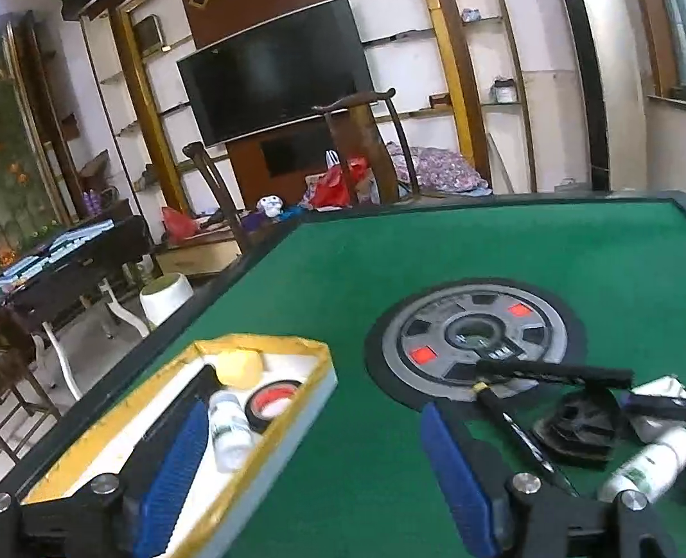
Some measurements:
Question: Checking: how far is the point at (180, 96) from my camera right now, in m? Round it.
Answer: 2.5 m

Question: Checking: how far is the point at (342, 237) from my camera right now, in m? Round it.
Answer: 0.7 m

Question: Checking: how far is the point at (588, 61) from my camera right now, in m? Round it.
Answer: 1.4 m

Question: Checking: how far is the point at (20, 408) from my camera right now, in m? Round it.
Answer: 1.7 m

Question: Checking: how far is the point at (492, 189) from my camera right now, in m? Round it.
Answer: 2.2 m

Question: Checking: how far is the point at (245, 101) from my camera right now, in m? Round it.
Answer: 2.3 m

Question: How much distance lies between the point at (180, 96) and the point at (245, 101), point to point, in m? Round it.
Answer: 0.6 m

